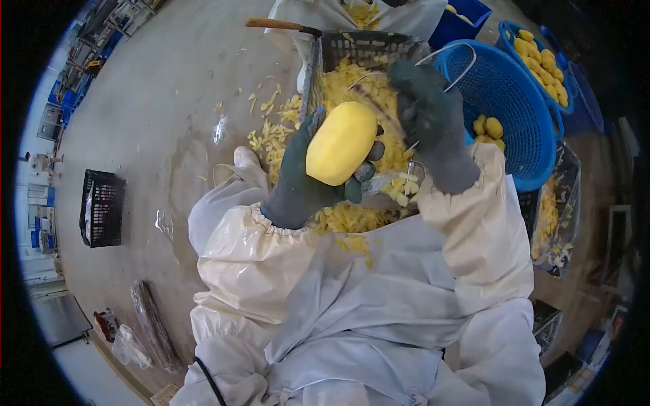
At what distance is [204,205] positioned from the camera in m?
0.30

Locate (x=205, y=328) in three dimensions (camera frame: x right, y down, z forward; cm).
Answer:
(-17.2, 16.9, 20.9)

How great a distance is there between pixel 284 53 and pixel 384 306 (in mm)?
1041

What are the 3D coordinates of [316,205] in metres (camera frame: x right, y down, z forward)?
(-0.018, 0.000, 0.254)

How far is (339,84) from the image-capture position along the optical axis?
61.7cm

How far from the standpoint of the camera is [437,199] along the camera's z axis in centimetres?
22.3

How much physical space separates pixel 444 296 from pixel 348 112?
0.33m

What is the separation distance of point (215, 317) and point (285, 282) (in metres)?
0.11

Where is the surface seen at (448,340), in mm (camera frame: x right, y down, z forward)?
(240, 277, 308)

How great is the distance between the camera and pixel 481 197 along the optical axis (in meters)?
0.16

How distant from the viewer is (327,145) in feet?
0.68

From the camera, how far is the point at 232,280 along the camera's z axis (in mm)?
233

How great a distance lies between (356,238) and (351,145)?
40.8cm

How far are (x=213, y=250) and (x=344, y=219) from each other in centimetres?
50.3

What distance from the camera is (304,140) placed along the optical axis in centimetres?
22.4

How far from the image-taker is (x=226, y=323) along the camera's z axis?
21.8cm

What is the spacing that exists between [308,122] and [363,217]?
514 mm

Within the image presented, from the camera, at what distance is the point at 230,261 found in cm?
23.3
